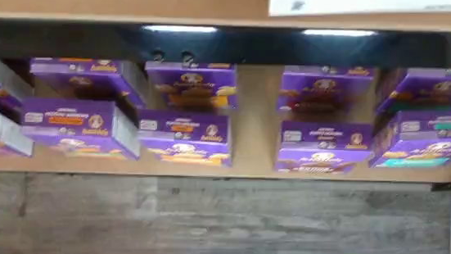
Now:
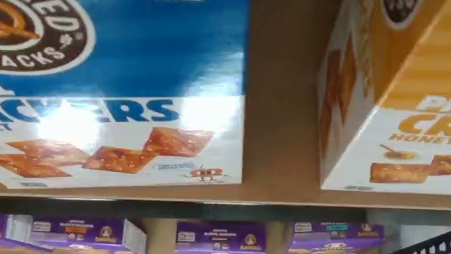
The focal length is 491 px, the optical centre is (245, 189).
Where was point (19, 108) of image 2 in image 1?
out of view
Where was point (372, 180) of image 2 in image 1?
out of view
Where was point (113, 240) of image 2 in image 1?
[219, 139]
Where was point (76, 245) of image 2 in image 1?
[180, 145]
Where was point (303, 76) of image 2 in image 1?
out of view
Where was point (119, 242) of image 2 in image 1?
[225, 140]
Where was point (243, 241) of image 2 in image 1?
[349, 140]
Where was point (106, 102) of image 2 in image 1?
out of view
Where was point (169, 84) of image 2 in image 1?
out of view
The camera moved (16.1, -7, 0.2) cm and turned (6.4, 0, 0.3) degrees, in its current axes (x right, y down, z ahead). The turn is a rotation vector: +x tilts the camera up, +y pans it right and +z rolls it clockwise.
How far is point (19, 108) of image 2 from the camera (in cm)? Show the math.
In image 1: out of view, so can't triangulate
Estimated depth ≈ 18.4 cm
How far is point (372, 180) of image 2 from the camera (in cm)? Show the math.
In image 1: out of view, so can't triangulate
Estimated depth ≈ 27.3 cm
